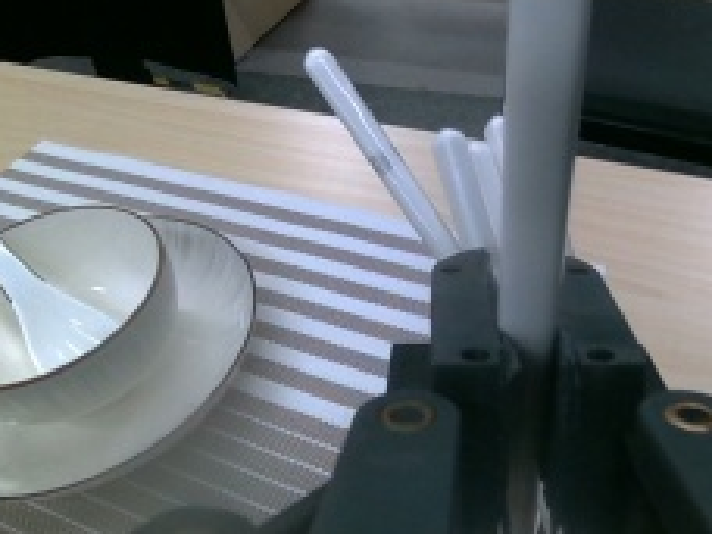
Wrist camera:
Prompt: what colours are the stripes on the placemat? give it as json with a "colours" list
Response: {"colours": ["white", "greyish brown"]}

Prompt: Checking: how far is the long white utensil handle located at (551,92) from my camera right now?
Response: 0.069 m

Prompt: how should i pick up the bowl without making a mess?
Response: take the spoon out first, then grip the bowl gently by its sides and keep it level since it could chip if knocked.

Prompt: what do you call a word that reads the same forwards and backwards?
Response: it's called a palindrome, like "level" or "noon".

Prompt: Measure the long white utensil handle located at (551,92) to the surface at (338,357), straight line.
Response: 0.315 m

Prompt: How far does the surface at (504,304) lie from the point of view of this shot?
Response: 0.084 m

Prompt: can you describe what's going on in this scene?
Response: a dark gripper is holding a long white stick-like object upright over a light wooden table, with a few more white rods poking up behind it. to the left, a white bowl with a dark rim and a white spoon inside sits on a matching plate. there's a striped placemat underneath, and the background is mostly dark.

